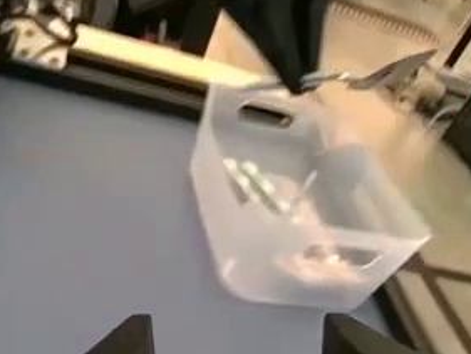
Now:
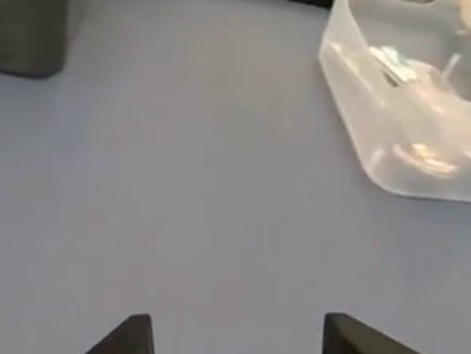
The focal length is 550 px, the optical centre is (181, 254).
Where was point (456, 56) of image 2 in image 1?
[315, 172]
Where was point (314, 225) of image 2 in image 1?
[168, 329]
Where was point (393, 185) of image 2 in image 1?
[247, 291]
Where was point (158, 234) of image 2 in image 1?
[11, 336]
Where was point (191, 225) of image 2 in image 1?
[46, 328]
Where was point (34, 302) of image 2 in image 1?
out of view
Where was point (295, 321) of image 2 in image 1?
out of view
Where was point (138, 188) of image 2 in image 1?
out of view
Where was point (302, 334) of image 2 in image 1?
out of view
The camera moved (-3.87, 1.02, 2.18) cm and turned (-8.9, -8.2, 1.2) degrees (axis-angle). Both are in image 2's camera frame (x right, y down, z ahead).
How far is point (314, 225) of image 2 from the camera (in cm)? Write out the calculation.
In image 1: (168, 329)
Lens distortion: small
Corrected for the turn = (168, 329) rotated by (8.9, 8.2, -1.2) degrees = (248, 243)
Shift in x = 248 − 314 = -66 px
Pixels from centre = 248 − 181 = 67 px
Depth = (focal length × move right − pixels from centre × move ahead) ÷ shift = (550 × (-3.87) − 67 × 2.18) ÷ (-66) = (-2128.5 − 146.06) ÷ (-66) = -2274.56 ÷ (-66) = 34.5 cm
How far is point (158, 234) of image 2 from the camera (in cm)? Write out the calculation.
In image 1: (11, 336)
Lens distortion: small
Corrected for the turn = (11, 336) rotated by (8.9, 8.2, -1.2) degrees = (96, 251)
Shift in x = 96 − 158 = -62 px
Pixels from centre = 96 − 181 = -85 px
Depth = (focal length × move right − pixels from centre × move ahead) ÷ shift = (550 × (-3.87) − (-85) × 2.18) ÷ (-62) = (-2128.5 − (-185.3)) ÷ (-62) = -1943.2 ÷ (-62) = 31.3 cm
